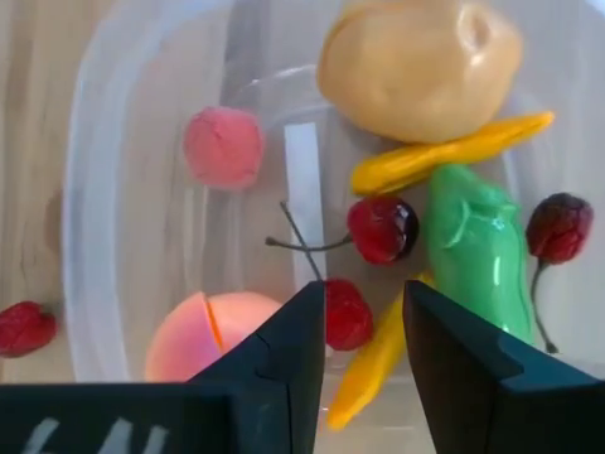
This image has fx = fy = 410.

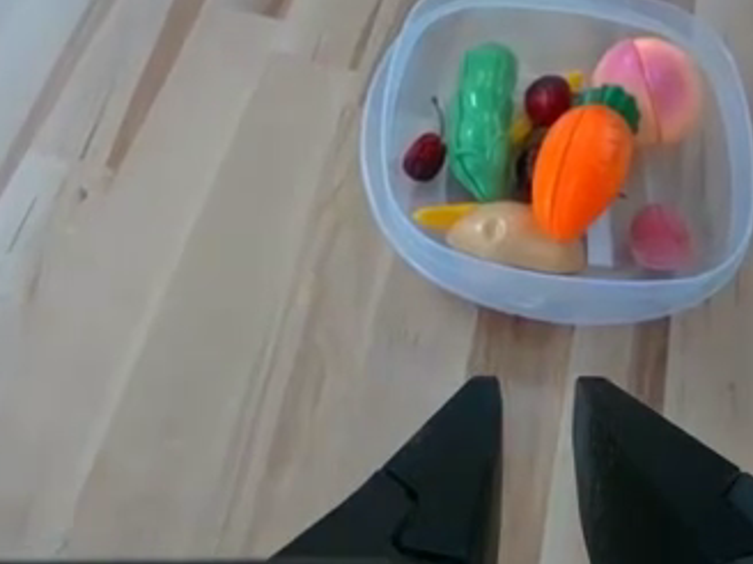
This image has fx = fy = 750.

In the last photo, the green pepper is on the right.
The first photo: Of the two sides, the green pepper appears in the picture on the right.
